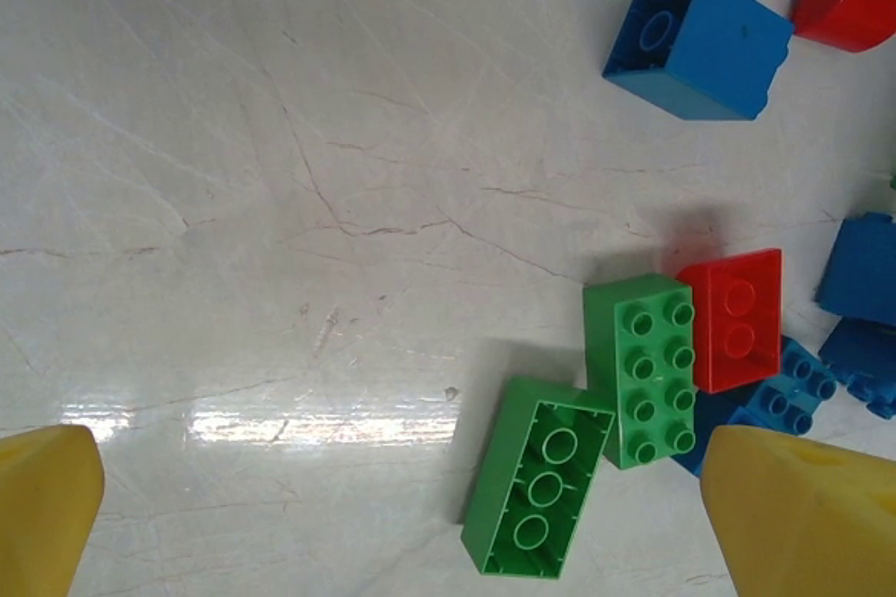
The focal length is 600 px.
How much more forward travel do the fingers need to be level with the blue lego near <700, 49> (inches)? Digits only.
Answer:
5
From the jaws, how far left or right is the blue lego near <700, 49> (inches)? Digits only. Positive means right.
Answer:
+4
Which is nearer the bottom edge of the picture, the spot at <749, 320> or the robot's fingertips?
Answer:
the robot's fingertips
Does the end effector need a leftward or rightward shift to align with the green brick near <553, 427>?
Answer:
right
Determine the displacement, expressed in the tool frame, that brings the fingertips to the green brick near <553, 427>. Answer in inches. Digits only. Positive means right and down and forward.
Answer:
(+2, +3, +3)
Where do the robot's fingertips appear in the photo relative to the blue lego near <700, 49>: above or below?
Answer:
below
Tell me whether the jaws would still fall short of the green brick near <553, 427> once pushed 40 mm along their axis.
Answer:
yes
